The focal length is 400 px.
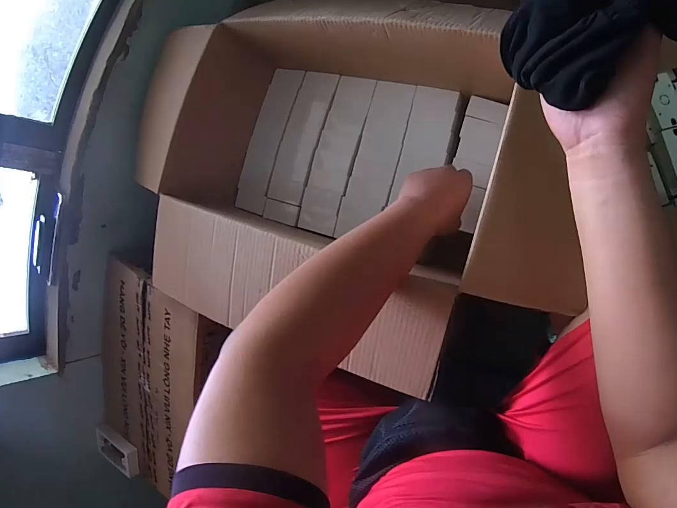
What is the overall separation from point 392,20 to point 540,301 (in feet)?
1.234

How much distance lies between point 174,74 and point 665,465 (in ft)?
2.654

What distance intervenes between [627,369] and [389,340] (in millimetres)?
270

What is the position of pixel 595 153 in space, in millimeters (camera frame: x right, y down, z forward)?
(165, -68, 213)

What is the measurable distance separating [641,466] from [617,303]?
0.141m

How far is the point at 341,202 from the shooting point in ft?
2.153

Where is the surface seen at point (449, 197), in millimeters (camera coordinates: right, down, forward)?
(134, -69, 465)

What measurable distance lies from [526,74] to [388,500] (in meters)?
0.404

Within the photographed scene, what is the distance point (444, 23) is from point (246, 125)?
0.437 meters

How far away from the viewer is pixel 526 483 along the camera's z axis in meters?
0.295

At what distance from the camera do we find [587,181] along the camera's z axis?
22.3 cm

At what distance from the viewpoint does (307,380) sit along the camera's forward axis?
293mm

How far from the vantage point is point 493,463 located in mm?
333

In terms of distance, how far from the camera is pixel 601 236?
8.68 inches

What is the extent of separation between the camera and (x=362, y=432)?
0.539 metres

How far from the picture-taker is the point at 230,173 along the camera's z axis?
0.719 metres

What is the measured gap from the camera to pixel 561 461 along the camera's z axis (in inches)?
12.55

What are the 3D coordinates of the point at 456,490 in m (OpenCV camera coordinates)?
(0.097, 0.226, 0.314)
